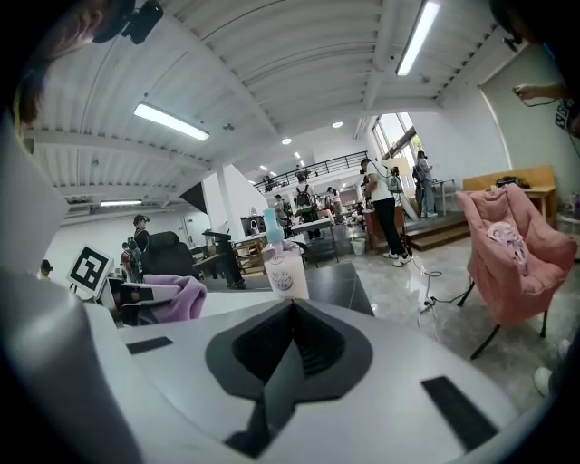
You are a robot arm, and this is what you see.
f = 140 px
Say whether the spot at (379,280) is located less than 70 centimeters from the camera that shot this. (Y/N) N
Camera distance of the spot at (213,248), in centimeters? 355.0 centimeters
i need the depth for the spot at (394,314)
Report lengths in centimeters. 87.4 centimeters
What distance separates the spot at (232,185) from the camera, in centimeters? 323.1 centimeters
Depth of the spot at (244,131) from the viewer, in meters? 2.305 meters
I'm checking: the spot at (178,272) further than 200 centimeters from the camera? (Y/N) N
